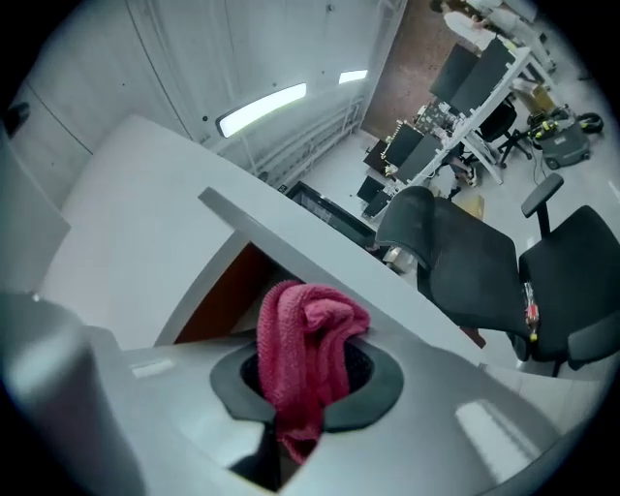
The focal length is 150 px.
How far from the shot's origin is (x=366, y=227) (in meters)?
3.286

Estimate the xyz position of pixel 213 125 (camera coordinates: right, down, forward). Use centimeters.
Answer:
(-106.7, -135.2, 116.5)

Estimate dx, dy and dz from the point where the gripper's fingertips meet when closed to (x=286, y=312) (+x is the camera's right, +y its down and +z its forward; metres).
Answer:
(-0.005, -0.019, -0.035)

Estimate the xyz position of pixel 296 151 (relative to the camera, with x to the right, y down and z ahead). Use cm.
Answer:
(-28.9, -212.6, 291.0)

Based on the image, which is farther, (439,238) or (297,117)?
(297,117)

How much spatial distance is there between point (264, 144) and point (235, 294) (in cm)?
266.5

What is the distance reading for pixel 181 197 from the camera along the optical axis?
22.3 cm

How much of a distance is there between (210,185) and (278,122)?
253.1cm

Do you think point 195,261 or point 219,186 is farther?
point 219,186

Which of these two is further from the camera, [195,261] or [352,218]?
[352,218]

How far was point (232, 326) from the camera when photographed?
16.8cm

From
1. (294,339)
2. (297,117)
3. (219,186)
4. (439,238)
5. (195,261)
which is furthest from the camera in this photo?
(297,117)

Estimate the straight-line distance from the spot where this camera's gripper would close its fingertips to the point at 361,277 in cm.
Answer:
13.7

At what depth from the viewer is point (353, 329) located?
0.262 ft

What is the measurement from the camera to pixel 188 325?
2.57 inches

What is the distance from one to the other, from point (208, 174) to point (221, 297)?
0.898 ft

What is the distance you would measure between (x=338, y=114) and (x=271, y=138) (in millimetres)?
2273

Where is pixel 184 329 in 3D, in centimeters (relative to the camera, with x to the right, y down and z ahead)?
(-7.3, 4.8, 6.3)

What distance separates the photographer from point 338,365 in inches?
2.79

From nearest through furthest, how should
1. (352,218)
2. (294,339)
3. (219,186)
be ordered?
(294,339)
(219,186)
(352,218)

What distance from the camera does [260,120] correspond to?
1609 millimetres

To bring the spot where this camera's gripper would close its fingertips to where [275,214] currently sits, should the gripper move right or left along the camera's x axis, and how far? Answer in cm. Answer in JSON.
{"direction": "left", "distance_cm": 4.8}

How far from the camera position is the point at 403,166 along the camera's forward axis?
171.9 cm

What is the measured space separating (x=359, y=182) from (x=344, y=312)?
4.037 meters

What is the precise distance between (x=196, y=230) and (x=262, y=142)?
96.16 inches

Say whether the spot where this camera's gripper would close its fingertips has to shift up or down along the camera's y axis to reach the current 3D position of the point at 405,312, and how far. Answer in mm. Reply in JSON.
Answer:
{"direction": "down", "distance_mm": 53}

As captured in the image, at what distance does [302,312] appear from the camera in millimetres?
74
